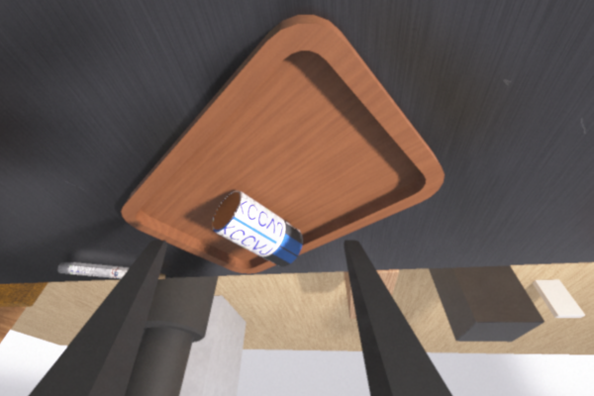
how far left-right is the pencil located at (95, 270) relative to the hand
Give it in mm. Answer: Something like 152 mm left.
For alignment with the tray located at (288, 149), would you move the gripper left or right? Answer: Hmm, right.
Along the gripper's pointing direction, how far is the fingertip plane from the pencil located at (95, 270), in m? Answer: About 0.041 m, forward only.
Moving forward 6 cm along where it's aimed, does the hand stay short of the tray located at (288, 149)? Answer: Nope
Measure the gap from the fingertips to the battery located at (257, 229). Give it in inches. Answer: That's about 0.4 in.
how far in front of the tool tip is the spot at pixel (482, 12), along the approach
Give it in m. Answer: 0.024 m along the approach axis.
